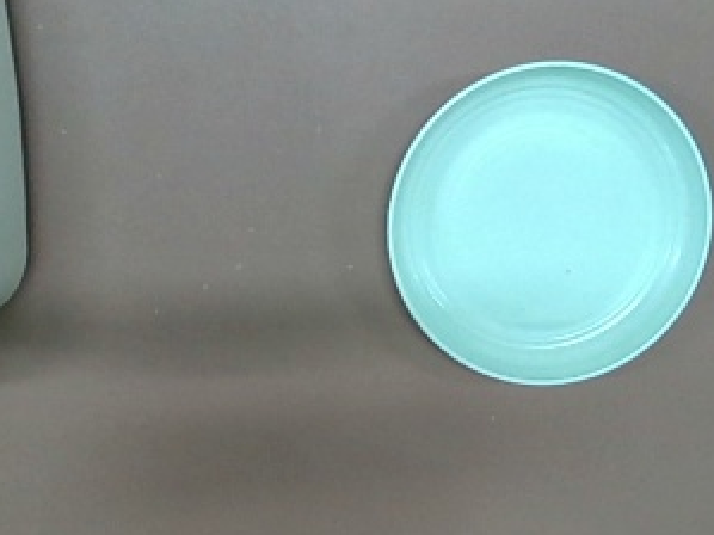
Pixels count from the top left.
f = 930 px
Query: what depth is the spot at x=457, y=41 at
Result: 56.2 cm
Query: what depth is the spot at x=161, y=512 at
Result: 61.1 cm
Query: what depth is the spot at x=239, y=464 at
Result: 60.8 cm
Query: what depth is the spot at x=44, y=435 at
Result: 59.8 cm
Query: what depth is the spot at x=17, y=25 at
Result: 54.7 cm
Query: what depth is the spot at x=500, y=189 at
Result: 57.6 cm
